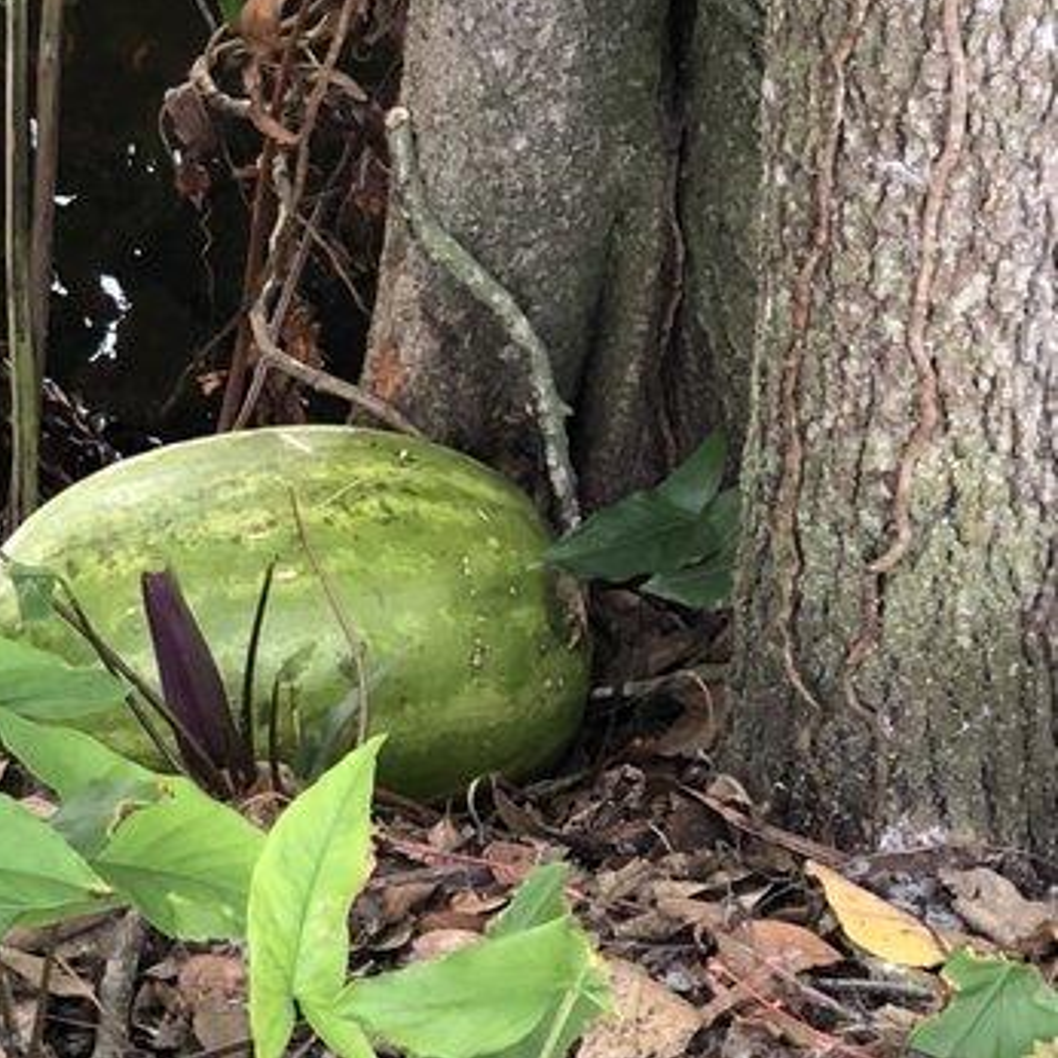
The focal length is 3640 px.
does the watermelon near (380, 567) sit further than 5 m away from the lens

no

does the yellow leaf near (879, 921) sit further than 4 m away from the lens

no

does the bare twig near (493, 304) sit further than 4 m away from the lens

no

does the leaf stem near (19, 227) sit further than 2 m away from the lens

yes

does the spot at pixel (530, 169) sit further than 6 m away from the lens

no

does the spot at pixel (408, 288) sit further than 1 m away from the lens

yes

